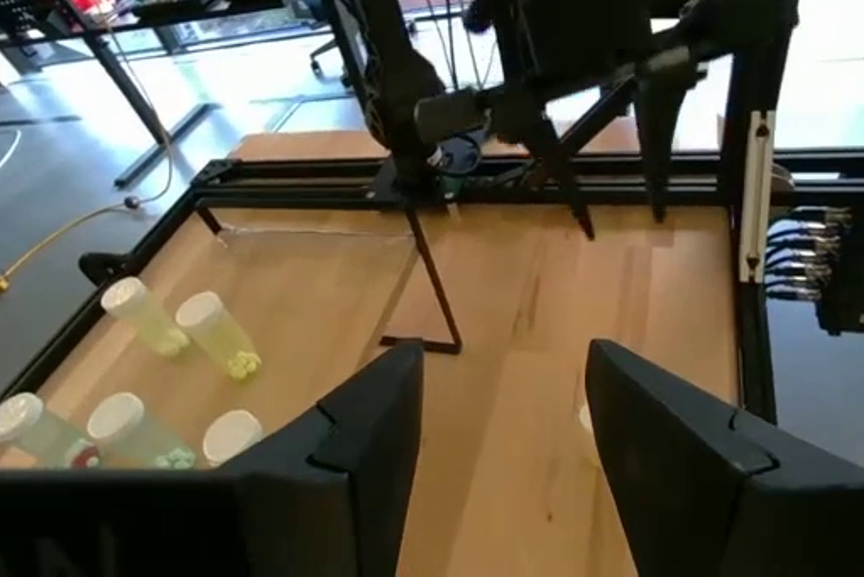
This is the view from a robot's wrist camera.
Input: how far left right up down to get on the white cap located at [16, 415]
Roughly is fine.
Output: left by 25 cm, down by 11 cm
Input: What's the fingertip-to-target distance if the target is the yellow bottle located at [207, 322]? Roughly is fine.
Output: 26 cm
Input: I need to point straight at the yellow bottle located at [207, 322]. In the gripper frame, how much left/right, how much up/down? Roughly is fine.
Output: left by 16 cm, down by 8 cm
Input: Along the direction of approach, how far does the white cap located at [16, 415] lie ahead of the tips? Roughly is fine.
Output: 15 cm
